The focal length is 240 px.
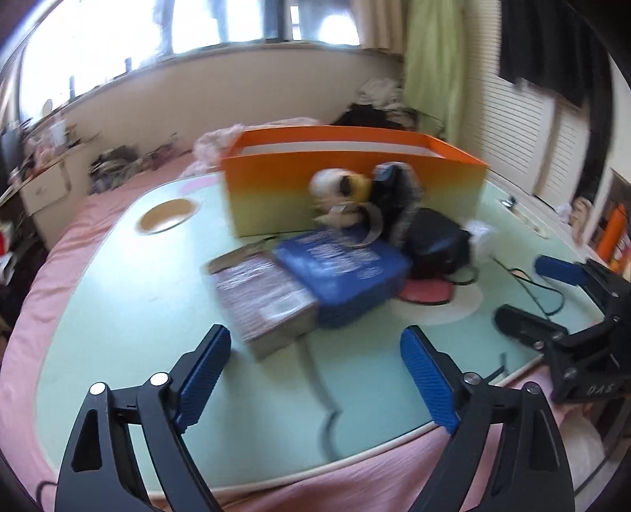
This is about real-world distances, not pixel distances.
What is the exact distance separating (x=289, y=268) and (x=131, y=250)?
0.526ft

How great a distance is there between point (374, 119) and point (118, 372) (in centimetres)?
129.4

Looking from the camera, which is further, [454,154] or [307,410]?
[454,154]

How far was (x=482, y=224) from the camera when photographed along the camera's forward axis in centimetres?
15.7

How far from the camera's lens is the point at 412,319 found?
5.04 inches

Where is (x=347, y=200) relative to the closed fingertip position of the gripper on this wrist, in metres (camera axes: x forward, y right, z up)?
(0.010, 0.021, 0.073)

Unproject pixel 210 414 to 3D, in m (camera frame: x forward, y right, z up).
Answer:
(0.086, -0.045, -0.066)

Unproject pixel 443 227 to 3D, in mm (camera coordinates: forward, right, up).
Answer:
(139, 85, 23)

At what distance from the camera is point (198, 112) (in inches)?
38.58

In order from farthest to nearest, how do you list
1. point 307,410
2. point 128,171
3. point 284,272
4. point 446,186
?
point 128,171, point 446,186, point 284,272, point 307,410

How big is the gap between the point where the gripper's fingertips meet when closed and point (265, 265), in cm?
4.2

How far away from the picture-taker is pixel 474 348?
10.9 centimetres

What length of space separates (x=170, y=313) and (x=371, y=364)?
0.384 feet

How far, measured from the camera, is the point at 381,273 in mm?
124

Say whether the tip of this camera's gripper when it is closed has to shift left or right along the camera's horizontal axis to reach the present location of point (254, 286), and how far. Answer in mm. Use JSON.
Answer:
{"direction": "left", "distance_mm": 29}

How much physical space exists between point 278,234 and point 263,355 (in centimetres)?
10.2

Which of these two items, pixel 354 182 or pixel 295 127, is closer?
pixel 354 182

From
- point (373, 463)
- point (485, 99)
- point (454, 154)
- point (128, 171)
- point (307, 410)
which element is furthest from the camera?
point (128, 171)

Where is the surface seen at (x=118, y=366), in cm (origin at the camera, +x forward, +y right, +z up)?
(9.5, -10.8, -5.7)

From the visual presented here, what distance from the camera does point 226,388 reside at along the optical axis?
3.79 inches

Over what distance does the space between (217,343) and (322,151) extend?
127mm

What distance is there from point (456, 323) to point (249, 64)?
53.86 inches

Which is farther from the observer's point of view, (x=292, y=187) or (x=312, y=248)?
(x=292, y=187)

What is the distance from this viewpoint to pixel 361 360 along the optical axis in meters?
0.110

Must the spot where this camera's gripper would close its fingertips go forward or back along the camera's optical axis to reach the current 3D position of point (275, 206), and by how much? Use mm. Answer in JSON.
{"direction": "forward", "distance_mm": 39}

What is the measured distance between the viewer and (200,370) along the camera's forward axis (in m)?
0.075

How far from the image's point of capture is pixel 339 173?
0.460ft
